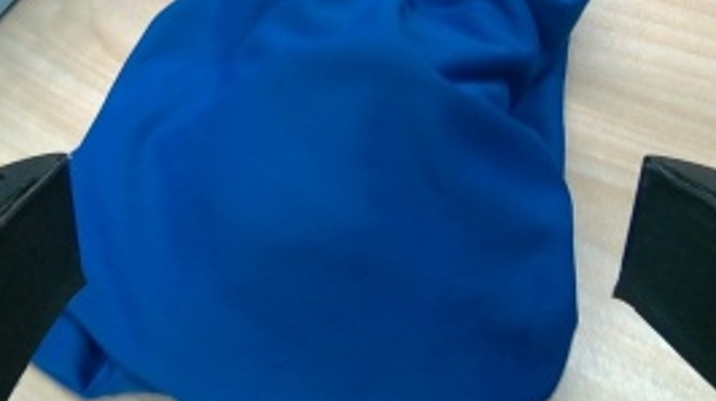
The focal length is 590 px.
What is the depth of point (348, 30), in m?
0.137
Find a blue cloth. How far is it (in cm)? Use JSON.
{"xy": [356, 162], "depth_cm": 12.8}
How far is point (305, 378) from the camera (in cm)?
12.0
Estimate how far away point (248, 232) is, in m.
0.128
